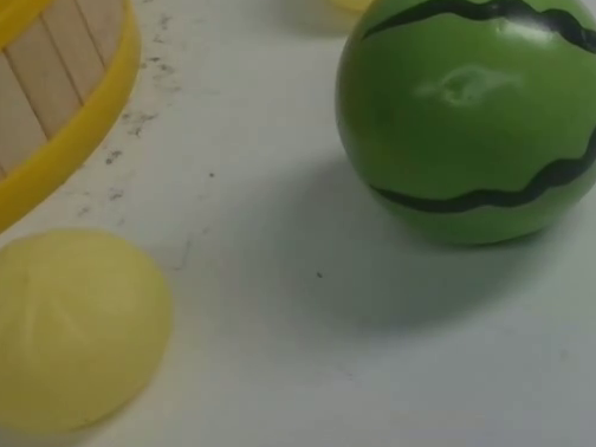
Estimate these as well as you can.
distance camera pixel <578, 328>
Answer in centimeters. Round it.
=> 27 centimeters
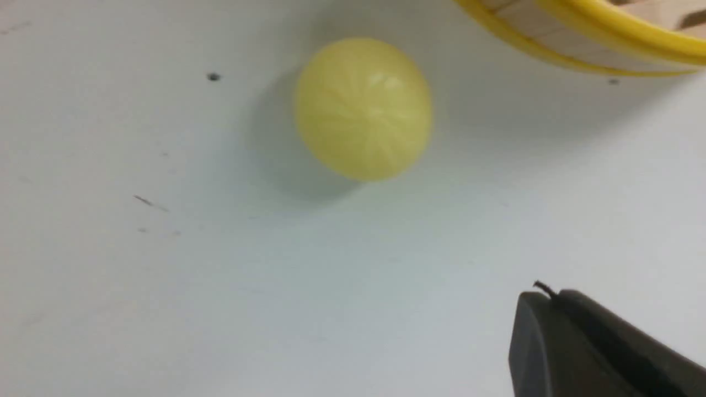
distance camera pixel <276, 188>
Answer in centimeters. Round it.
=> 22 centimeters
